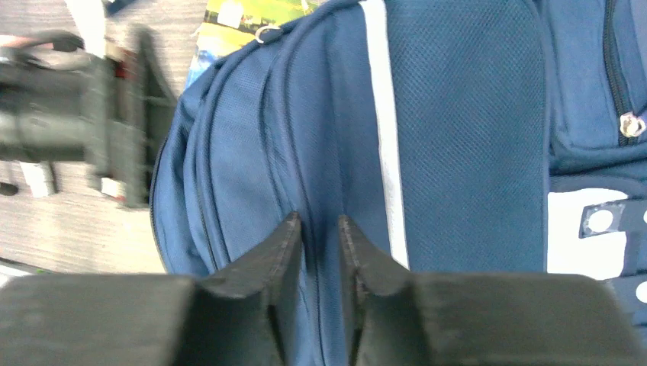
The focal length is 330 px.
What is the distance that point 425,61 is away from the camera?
0.137 meters

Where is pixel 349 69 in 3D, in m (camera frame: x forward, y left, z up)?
(0.139, -0.010, 0.049)

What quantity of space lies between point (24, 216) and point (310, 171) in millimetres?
646

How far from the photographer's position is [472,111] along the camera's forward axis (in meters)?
0.143

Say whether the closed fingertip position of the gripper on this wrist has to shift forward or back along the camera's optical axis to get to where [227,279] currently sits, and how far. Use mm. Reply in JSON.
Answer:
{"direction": "back", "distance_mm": 74}

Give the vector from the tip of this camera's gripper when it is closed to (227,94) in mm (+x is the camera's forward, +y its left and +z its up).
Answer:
(3, 42, 58)

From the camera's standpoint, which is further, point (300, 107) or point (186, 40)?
point (186, 40)

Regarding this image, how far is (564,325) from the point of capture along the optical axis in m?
0.031

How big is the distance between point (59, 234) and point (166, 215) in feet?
1.611

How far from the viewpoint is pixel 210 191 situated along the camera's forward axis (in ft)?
0.520

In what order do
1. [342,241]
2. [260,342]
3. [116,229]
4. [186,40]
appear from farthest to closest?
[116,229] → [186,40] → [342,241] → [260,342]

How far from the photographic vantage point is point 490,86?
143mm

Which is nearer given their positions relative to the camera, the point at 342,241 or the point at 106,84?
the point at 342,241

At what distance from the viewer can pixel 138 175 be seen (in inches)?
7.66

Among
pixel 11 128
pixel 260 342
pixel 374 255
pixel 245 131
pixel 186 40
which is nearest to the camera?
pixel 260 342

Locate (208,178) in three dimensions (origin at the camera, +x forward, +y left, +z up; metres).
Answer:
(0.158, 0.056, 0.003)

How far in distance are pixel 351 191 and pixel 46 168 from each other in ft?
1.863

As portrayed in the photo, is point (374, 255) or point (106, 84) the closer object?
point (374, 255)

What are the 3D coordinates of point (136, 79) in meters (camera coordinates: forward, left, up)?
(0.190, 0.110, 0.061)

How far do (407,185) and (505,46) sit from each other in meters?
0.073

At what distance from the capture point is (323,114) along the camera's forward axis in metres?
0.137

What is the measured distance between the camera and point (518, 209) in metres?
0.150

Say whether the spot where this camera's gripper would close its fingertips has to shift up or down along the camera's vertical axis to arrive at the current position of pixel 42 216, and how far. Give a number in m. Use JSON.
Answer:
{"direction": "down", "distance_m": 0.035}

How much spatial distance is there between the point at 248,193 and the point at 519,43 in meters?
0.137

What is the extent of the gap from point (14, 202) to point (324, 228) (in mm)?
665

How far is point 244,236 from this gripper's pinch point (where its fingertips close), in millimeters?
37

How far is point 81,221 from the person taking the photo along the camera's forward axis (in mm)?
507
